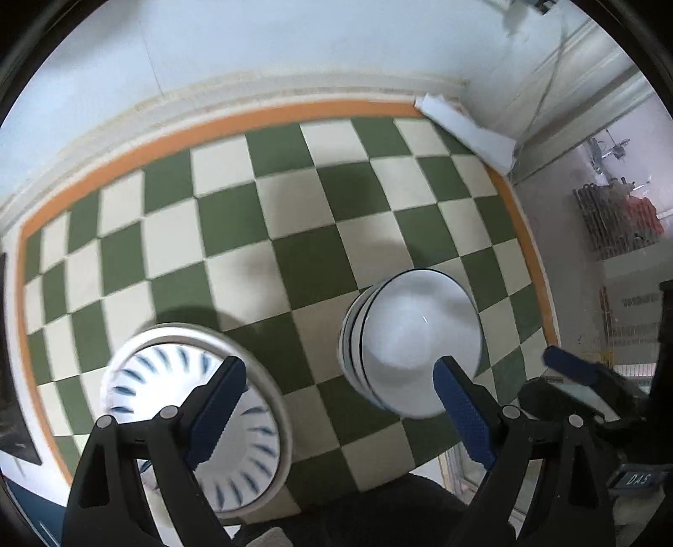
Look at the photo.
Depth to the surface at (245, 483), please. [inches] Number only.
7.5
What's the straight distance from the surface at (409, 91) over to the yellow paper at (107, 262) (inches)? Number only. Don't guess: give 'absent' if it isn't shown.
absent
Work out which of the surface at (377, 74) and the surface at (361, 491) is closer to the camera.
surface at (361, 491)
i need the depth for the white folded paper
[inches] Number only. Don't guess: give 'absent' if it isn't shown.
13.6
